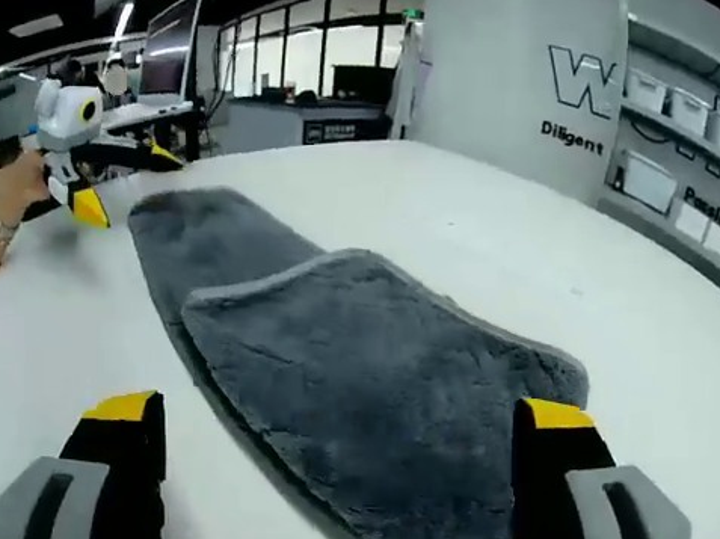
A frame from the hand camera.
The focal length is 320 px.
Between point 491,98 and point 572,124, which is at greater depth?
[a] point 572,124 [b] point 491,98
b
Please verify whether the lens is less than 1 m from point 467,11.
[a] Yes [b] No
b
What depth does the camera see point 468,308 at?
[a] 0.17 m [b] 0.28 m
b
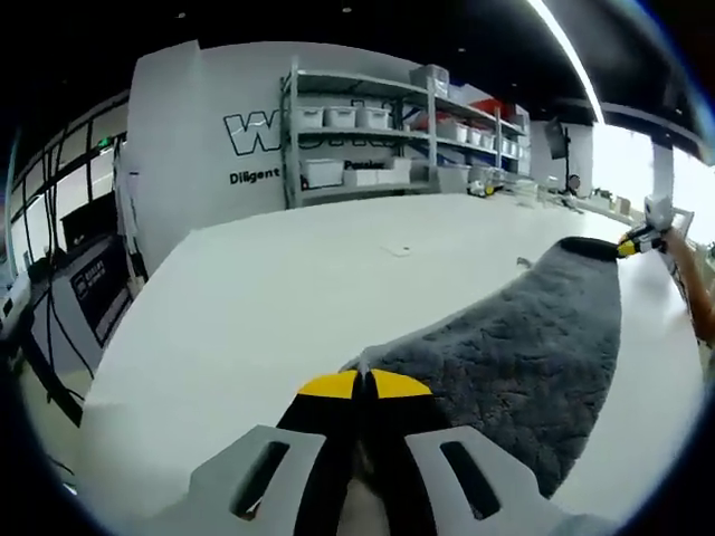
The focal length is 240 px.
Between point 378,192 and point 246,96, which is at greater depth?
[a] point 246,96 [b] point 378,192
b
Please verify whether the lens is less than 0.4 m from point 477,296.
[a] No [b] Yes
b
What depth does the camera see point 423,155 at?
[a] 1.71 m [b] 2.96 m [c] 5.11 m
b
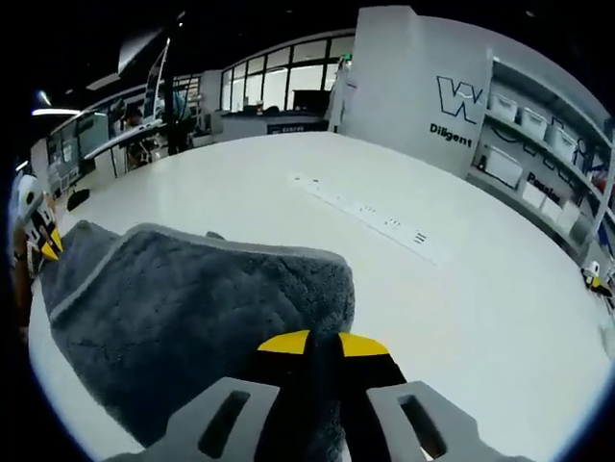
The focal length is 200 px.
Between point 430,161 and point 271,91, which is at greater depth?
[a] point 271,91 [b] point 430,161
a
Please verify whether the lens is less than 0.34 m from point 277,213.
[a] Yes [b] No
a
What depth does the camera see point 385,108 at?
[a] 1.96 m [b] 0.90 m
a
